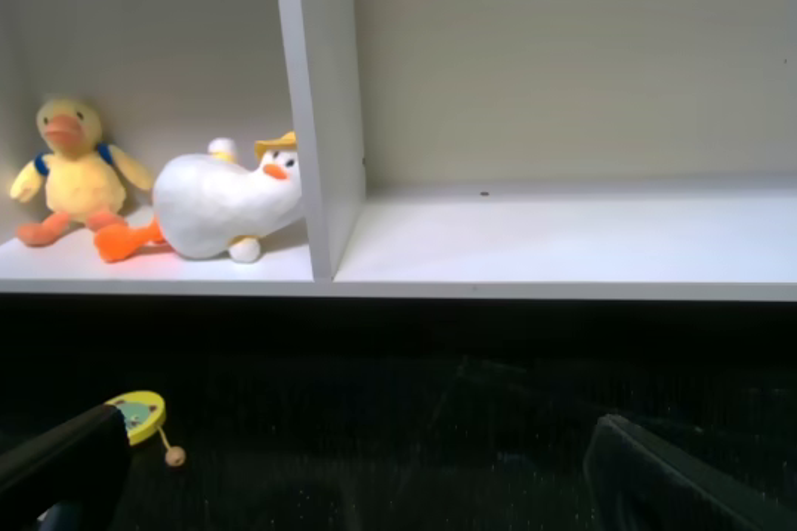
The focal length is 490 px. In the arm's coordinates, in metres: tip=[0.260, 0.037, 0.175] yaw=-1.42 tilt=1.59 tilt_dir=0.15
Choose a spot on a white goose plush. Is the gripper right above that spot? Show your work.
White goose plush: pixel (228, 198)
Spot straight below the gripper: below the picture
Offset right in the picture ~ -0.097 m
Offset up in the picture ~ 0.241 m
Picture right, in the arm's axes = (cos(yaw), sin(yaw)) = (cos(-1.42), sin(-1.42)) = (0.150, -0.989)
Picture up, in the arm's axes = (-sin(yaw), cos(yaw)) = (0.989, 0.150)
Move = offset right * picture right + offset up * picture up = -0.097 * (0.150, -0.989) + 0.241 * (0.989, 0.150) = (0.224, 0.132) m
New position = tip + move = (0.260, 0.037) + (0.224, 0.132) = (0.484, 0.169) m
Length of the move = sqrt(0.224**2 + 0.132**2) = 0.260 m
Lined up (within 0.02 m)? 0.260 >= 0.02, so no
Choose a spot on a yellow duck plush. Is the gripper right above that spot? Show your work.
Yellow duck plush: pixel (74, 167)
Spot straight below the gripper: below the picture
Offset right in the picture ~ -0.255 m
Offset up in the picture ~ 0.331 m
Picture right, in the arm's axes = (cos(yaw), sin(yaw)) = (cos(-1.42), sin(-1.42)) = (0.150, -0.989)
Picture up, in the arm's axes = (-sin(yaw), cos(yaw)) = (0.989, 0.150)
Move = offset right * picture right + offset up * picture up = -0.255 * (0.150, -0.989) + 0.331 * (0.989, 0.150) = (0.289, 0.302) m
New position = tip + move = (0.260, 0.037) + (0.289, 0.302) = (0.549, 0.339) m
Length of the move = sqrt(0.289**2 + 0.302**2) = 0.418 m
Lined up (within 0.02 m)? 0.418 >= 0.02, so no
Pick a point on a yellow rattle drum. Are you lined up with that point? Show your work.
Yellow rattle drum: pixel (141, 417)
Spot straight below the gripper: below the picture
Offset right in the picture ~ -0.167 m
Offset up in the picture ~ 0.168 m
Picture right, in the arm's axes = (cos(yaw), sin(yaw)) = (cos(-1.42), sin(-1.42)) = (0.150, -0.989)
Picture up, in the arm's axes = (-sin(yaw), cos(yaw)) = (0.989, 0.150)
Move = offset right * picture right + offset up * picture up = -0.167 * (0.150, -0.989) + 0.168 * (0.989, 0.150) = (0.141, 0.190) m
New position = tip + move = (0.260, 0.037) + (0.141, 0.190) = (0.401, 0.227) m
Length of the move = sqrt(0.141**2 + 0.190**2) = 0.237 m
Lined up (within 0.02 m)? 0.237 >= 0.02, so no
